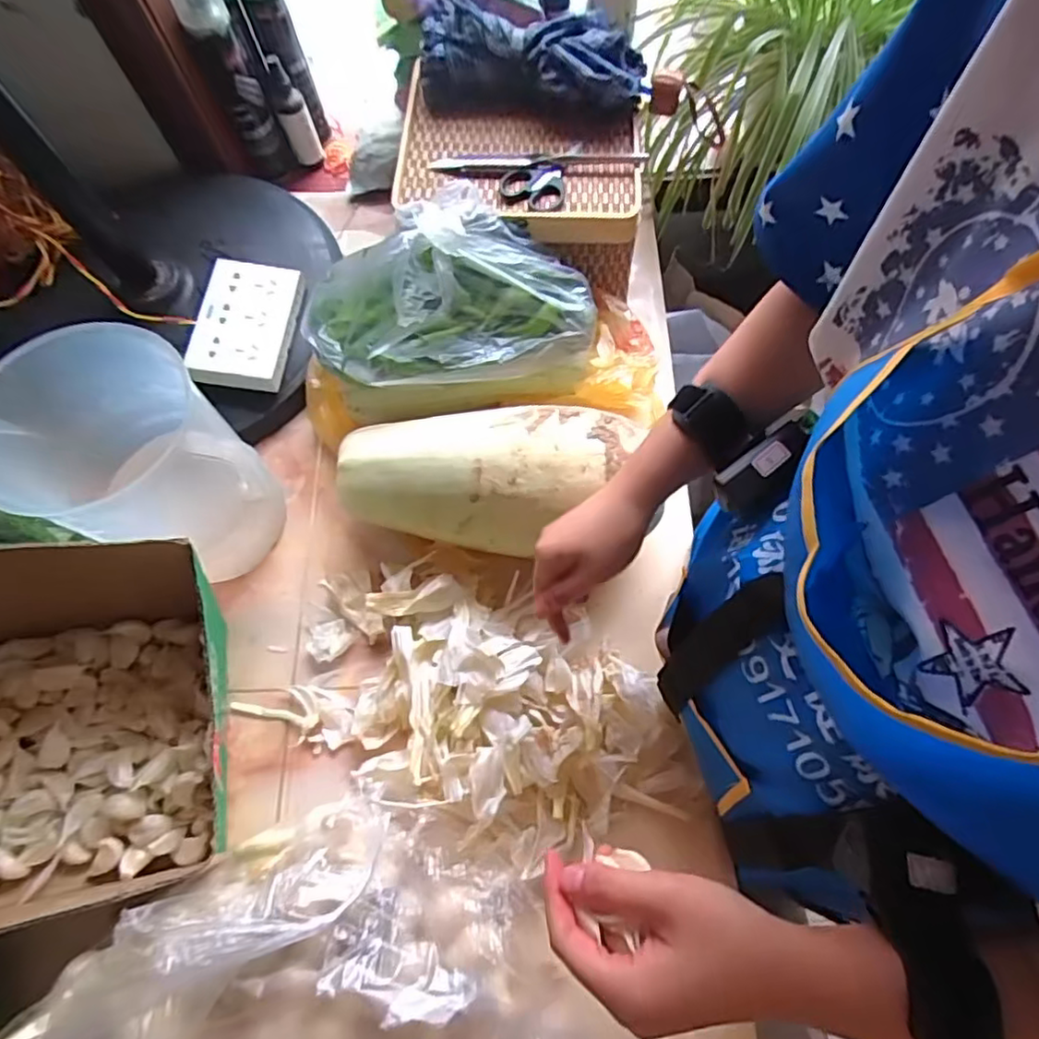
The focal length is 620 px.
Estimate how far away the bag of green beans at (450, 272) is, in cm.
56.9
